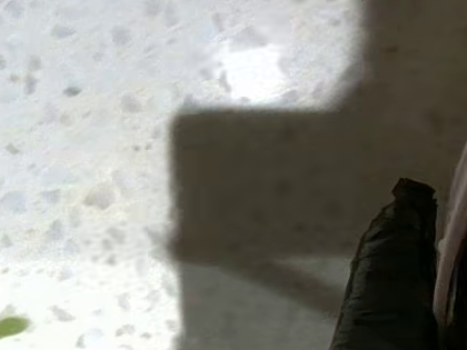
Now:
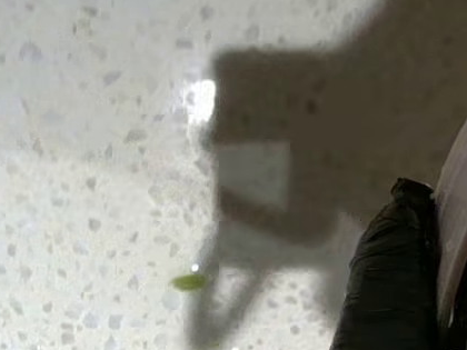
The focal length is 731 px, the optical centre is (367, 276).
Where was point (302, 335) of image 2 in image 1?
out of view
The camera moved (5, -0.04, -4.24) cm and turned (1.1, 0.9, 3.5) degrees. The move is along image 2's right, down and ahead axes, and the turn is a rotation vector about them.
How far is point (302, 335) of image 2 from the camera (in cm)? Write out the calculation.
Same point in image 1: out of view, so can't triangulate
Depth by eye ≈ 20.8 cm
